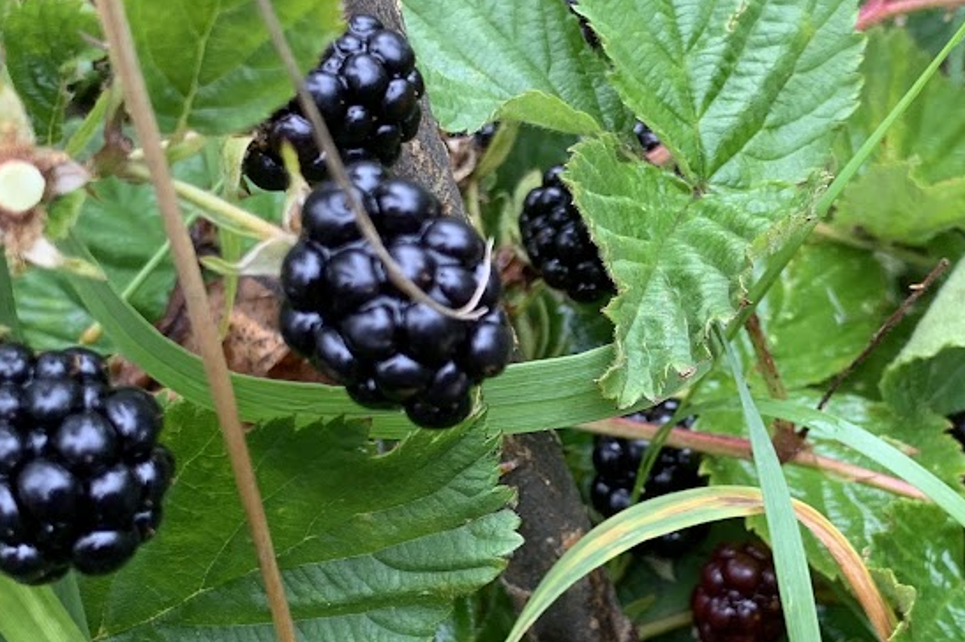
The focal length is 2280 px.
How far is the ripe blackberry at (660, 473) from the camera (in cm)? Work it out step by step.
Edges: (665, 402), (665, 558)
True span ~ 2.0 cm
Apparent span = 558 - 402 = 156 px
Depth = focal length * true span / apparent span = 2280 * 2.0 / 156 = 29.2 cm
